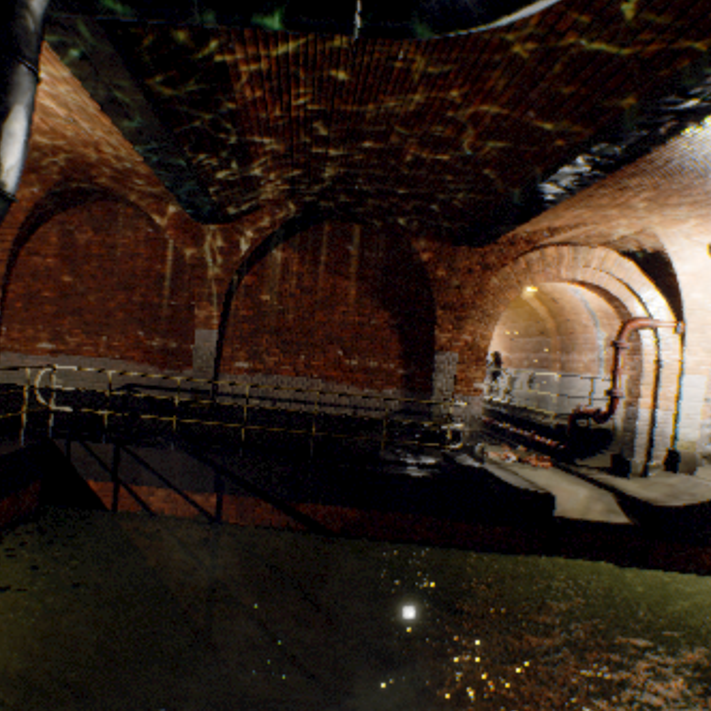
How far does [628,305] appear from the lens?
1503 centimetres

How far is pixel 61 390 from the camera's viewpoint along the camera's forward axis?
1391cm

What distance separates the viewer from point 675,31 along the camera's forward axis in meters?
5.21

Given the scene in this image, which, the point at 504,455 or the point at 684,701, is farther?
the point at 504,455

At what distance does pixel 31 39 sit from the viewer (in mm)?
2496

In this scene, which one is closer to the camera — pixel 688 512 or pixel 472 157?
pixel 472 157

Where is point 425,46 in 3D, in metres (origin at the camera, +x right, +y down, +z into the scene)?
(0.57, -2.72, 6.18)

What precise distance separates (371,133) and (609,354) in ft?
38.1

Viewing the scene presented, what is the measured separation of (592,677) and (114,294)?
11.8 metres

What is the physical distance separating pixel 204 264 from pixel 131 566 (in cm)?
605

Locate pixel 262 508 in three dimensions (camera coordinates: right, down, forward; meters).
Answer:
(-1.73, 2.75, 12.16)

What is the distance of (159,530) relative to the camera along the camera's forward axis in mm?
11073

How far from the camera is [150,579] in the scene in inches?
472

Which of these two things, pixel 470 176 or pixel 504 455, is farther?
pixel 504 455

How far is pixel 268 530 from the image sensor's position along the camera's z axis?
471 inches

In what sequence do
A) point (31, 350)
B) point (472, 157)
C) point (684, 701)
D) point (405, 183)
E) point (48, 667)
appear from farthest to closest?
point (31, 350) > point (684, 701) > point (48, 667) > point (405, 183) > point (472, 157)

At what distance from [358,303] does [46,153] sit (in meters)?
6.76

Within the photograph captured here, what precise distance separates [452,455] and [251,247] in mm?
5754

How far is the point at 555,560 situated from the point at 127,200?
10351 millimetres

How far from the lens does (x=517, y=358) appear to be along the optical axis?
83.6 ft

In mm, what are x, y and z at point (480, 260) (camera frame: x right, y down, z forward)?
(2357, -1867, 13864)

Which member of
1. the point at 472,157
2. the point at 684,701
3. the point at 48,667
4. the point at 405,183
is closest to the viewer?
the point at 472,157

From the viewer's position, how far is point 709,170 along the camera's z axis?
9.32 metres
